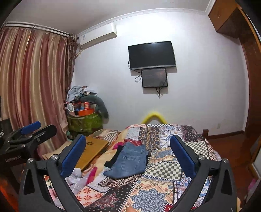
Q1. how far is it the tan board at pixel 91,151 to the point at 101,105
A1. 109.1 cm

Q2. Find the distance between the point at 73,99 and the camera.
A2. 183.0 cm

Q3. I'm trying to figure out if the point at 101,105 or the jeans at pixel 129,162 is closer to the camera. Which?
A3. the jeans at pixel 129,162

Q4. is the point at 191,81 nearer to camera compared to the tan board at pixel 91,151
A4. no

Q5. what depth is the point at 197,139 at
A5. 60.1 cm

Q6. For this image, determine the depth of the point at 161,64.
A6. 136.4 cm

